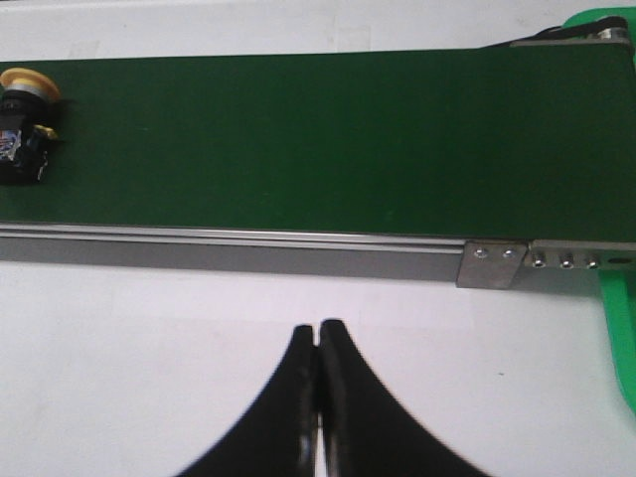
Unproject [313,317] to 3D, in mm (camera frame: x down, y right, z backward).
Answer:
(64, -1, -344)

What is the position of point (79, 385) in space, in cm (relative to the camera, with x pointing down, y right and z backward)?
(11.0, -16.3, -34.3)

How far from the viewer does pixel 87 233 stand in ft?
1.082

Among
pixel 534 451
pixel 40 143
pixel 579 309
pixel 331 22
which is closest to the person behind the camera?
pixel 534 451

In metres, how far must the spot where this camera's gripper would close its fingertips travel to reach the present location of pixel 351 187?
0.199

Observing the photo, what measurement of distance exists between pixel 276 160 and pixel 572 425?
0.242 meters

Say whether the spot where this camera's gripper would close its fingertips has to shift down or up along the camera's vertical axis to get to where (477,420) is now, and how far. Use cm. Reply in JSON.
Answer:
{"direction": "down", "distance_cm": 8.5}

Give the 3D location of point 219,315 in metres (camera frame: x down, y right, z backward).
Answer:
(0.064, -0.069, -0.355)

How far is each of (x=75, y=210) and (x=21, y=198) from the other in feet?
0.146

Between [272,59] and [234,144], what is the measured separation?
79 mm

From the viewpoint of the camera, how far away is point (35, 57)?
1.693 ft

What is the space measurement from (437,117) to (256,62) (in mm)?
142

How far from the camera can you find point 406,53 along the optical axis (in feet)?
1.152

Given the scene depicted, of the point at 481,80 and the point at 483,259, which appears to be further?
the point at 481,80

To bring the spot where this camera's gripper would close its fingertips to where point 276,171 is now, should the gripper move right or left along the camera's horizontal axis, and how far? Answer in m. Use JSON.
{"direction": "left", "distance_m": 0.028}

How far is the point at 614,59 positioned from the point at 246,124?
0.248 m

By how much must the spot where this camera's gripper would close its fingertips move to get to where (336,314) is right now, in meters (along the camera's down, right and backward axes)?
(0.029, 0.012, -0.226)

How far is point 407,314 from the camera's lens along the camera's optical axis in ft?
1.100

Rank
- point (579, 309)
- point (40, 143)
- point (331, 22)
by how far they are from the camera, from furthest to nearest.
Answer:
point (331, 22) → point (40, 143) → point (579, 309)

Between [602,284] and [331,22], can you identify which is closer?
[602,284]

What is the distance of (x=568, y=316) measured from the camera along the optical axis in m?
0.320

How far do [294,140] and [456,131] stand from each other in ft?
0.346

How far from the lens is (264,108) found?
1.134ft

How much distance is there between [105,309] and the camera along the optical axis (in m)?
0.369

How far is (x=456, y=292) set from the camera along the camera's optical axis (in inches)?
13.30

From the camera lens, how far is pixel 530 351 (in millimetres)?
314

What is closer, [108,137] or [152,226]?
[152,226]
